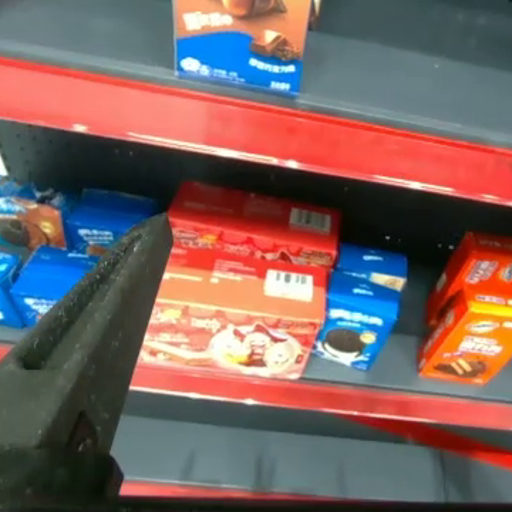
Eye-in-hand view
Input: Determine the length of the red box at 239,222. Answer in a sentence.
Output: That's around 23.3 centimetres.
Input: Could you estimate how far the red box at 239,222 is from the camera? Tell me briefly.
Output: Approximately 63.9 centimetres.
